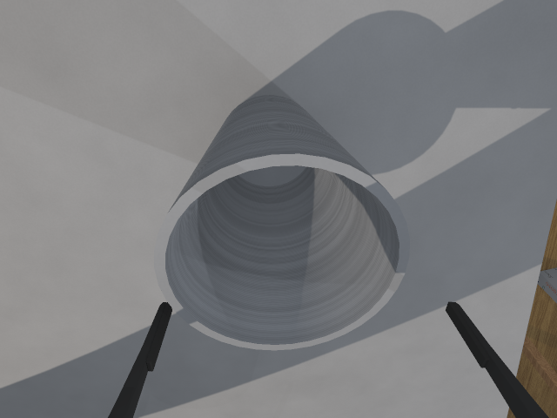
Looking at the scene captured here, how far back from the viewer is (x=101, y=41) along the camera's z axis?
5.89 inches

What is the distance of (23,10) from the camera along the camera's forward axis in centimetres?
14.2

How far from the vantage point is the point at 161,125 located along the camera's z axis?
0.561ft

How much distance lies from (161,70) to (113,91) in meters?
0.025

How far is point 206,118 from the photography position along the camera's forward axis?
171mm

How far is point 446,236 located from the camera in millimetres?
221

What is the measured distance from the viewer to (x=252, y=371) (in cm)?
28.4

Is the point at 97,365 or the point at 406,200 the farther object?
the point at 97,365

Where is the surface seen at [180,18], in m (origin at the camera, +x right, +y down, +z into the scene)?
(-0.042, -0.081, 0.147)

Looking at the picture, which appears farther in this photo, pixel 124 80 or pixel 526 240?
pixel 526 240

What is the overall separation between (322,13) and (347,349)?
0.237 m

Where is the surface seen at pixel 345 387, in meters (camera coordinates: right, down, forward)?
(0.060, 0.157, 0.306)

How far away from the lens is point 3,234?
198 mm

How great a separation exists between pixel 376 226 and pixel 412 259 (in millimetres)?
133

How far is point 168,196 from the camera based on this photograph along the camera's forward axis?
192 mm

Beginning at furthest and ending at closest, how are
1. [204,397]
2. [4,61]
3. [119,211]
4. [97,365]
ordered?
[204,397]
[97,365]
[119,211]
[4,61]

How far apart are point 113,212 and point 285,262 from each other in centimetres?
11.0
